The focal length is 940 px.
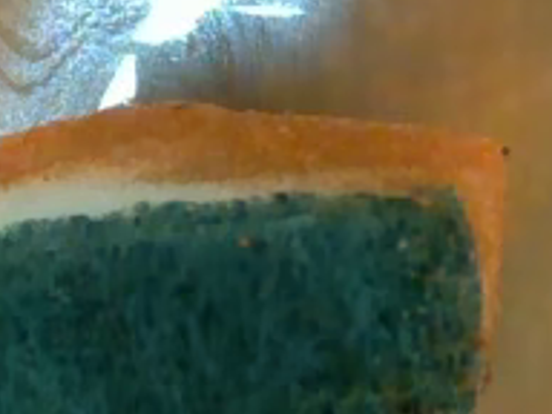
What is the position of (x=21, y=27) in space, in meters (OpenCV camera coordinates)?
(-0.039, -0.028, 0.143)

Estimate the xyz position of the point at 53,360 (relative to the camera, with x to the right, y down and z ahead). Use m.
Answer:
(-0.016, 0.011, 0.063)

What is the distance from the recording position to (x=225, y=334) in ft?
0.199

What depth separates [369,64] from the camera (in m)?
0.147

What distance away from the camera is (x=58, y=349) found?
0.207 feet

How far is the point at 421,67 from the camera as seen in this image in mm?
148

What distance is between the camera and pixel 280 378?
61mm

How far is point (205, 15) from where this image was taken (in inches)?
5.69

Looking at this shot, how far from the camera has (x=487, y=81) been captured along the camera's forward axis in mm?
149

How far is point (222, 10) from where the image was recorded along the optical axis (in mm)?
144

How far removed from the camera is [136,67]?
0.475ft
